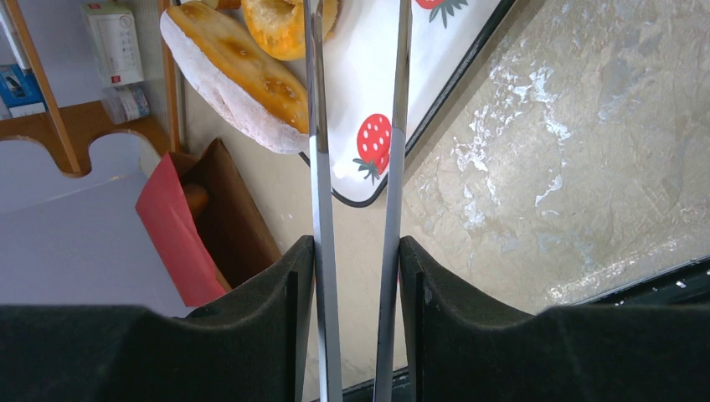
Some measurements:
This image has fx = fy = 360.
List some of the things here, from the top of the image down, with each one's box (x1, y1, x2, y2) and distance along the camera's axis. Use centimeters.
- white strawberry-print tray: [323, 0, 514, 207]; 27.6 cm
- orange and white bread: [242, 0, 338, 60]; 27.1 cm
- wooden shelf: [0, 0, 180, 178]; 49.4 cm
- orange and white bread: [160, 2, 308, 153]; 29.3 cm
- clear plastic container: [102, 85, 150, 124]; 59.0 cm
- red cardboard box: [136, 139, 280, 307]; 49.1 cm

